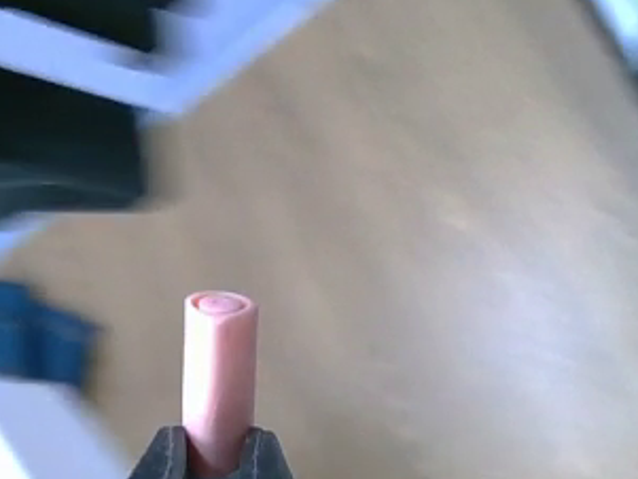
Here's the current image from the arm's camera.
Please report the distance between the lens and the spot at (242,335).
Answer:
13 centimeters
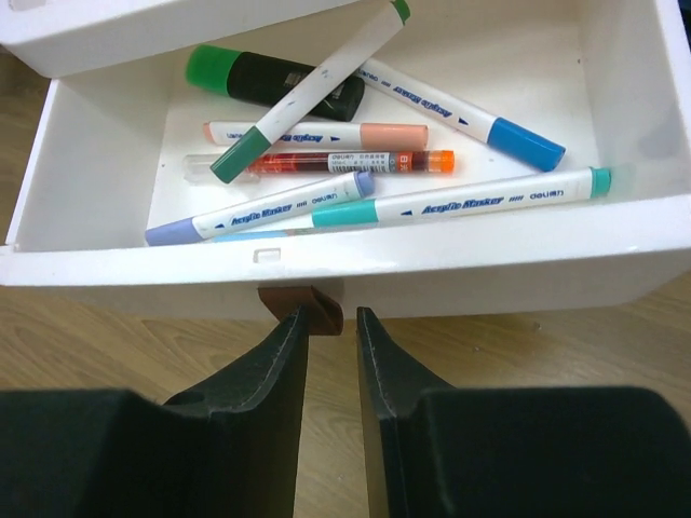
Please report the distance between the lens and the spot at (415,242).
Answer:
12 centimeters
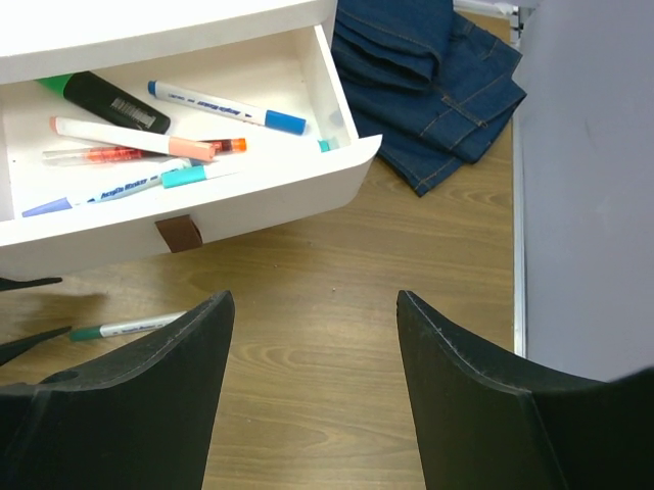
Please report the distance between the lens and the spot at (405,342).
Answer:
13 centimeters
